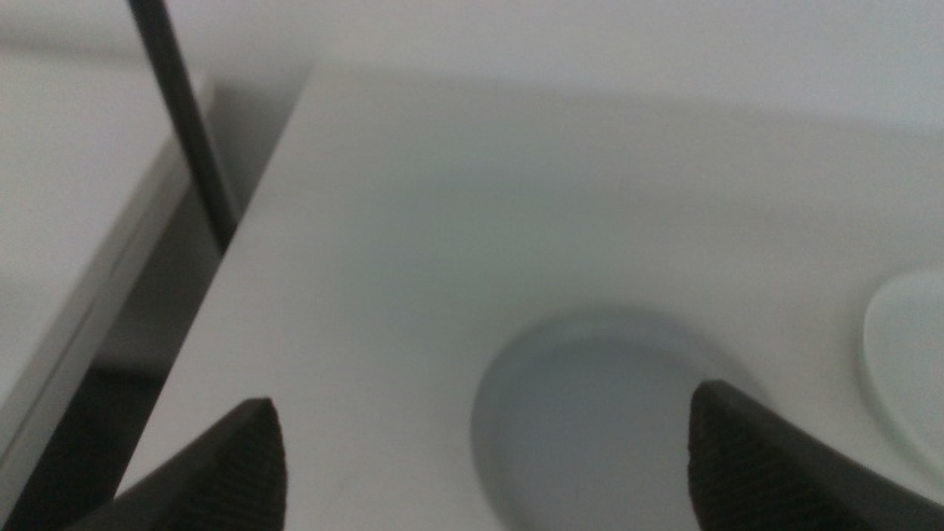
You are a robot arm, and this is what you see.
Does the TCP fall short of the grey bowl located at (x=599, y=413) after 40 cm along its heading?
No
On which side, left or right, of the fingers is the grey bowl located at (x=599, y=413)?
Right
